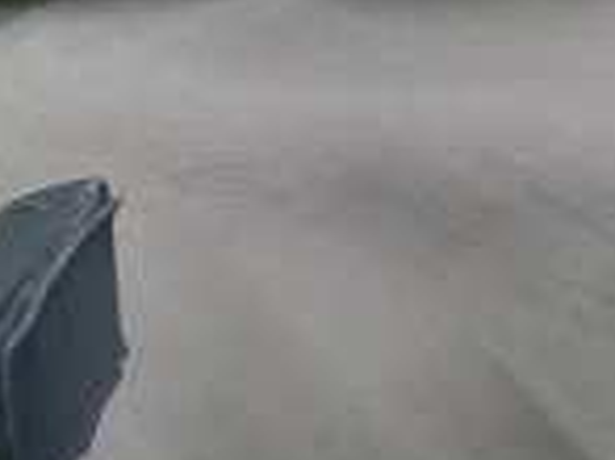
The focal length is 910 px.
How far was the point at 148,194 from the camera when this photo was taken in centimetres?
15.9

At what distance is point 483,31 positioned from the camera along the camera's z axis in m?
0.171

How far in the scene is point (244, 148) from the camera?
0.532 feet

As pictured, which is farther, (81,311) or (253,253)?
(253,253)

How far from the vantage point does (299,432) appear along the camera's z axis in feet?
0.432

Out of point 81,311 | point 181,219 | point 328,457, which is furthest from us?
point 181,219

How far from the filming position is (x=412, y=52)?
0.170m

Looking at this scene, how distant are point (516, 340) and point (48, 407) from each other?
0.079 metres

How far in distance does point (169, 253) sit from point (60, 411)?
0.235 ft

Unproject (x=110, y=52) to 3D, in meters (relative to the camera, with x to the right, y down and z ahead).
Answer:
(-0.039, -0.035, 0.180)

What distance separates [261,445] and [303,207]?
0.042 metres

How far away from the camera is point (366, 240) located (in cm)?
14.9

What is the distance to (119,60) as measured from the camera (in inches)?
7.01

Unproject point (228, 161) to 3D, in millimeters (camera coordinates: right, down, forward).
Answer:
(-14, -12, 161)

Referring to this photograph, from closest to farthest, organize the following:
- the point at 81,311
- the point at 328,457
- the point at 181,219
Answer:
the point at 81,311
the point at 328,457
the point at 181,219

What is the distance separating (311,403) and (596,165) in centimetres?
6.2

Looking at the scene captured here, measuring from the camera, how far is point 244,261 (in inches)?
5.87

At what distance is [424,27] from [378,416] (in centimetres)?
7.9

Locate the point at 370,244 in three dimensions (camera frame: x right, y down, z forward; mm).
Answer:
(10, 2, 148)

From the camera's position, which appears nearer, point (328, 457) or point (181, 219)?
point (328, 457)

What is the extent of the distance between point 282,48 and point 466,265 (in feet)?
0.194

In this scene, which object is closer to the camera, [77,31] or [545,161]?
[545,161]

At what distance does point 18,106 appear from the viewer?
17.4cm
